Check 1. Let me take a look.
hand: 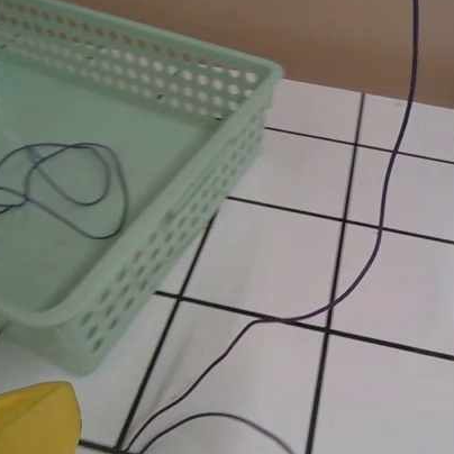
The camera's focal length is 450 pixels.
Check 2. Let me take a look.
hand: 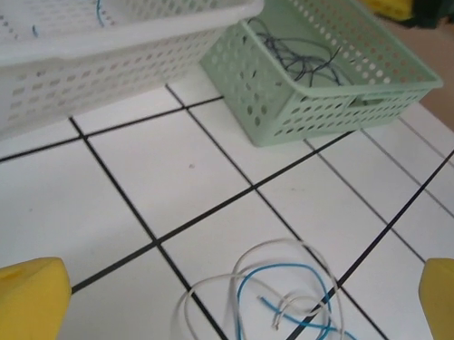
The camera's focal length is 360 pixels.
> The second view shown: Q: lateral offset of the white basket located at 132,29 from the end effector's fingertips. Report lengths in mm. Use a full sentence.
Centering the tool tip on the white basket located at 132,29 calls for a sideways translation of 62mm left.
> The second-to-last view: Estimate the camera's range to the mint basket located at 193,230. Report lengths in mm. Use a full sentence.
The camera sees the mint basket located at 193,230 at a depth of 317mm.
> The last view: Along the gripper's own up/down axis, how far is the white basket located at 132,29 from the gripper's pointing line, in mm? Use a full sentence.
According to the wrist camera, the white basket located at 132,29 sits relative to the claw's center line at 41mm up.
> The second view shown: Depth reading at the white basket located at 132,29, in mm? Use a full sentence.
The white basket located at 132,29 lies at roughly 202mm from the camera.
